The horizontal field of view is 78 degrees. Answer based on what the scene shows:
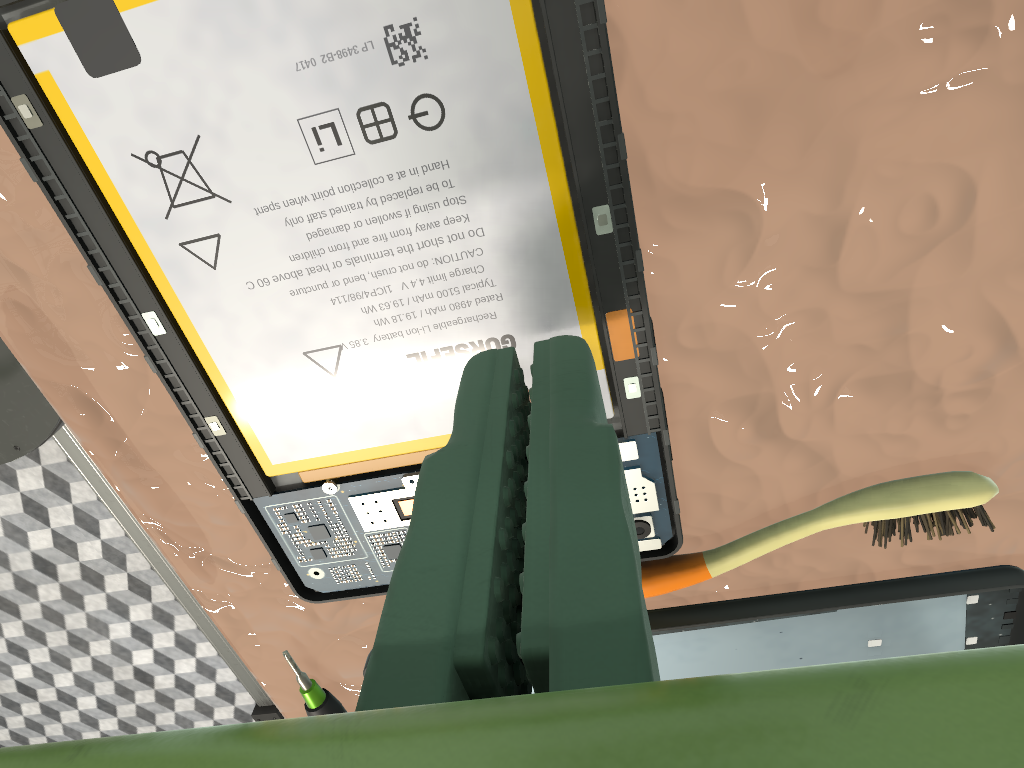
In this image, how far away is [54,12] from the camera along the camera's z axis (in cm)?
11.8

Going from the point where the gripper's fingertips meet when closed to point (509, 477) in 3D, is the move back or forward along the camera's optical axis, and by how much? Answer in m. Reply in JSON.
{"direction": "back", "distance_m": 0.049}

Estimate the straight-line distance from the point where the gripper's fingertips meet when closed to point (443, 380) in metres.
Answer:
0.03

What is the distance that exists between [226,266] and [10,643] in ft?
6.26

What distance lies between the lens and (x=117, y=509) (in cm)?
120.8

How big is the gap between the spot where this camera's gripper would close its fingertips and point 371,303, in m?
0.04

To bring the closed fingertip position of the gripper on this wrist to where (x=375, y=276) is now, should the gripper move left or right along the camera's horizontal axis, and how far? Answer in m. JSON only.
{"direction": "left", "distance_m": 0.037}

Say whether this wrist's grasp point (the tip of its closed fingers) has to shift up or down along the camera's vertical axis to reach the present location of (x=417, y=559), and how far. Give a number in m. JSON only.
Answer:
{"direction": "down", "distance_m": 0.031}

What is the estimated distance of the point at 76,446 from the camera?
1.13m

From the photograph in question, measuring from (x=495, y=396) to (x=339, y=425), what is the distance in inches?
2.78

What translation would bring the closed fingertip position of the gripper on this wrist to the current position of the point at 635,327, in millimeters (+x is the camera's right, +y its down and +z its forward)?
(23, -4, 1)

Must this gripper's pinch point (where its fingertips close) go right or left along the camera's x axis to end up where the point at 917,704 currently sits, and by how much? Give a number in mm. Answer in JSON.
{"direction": "right", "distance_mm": 20}

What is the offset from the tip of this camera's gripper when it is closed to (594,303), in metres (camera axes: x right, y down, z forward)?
(0.013, -0.010, 0.002)

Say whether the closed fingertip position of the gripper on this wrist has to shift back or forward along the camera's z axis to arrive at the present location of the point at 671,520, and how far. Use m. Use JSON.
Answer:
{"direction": "forward", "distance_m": 0.036}

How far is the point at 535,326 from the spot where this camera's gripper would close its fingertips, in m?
0.005

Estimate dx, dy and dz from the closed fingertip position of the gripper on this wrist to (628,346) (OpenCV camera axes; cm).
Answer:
(2.2, 0.0, 0.3)

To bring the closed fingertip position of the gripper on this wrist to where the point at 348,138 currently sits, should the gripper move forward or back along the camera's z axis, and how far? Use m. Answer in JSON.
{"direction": "back", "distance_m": 0.018}

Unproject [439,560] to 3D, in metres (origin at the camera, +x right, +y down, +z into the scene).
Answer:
(-0.009, 0.022, 0.078)

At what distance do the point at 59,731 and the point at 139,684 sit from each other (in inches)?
15.20

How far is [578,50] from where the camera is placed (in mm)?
117
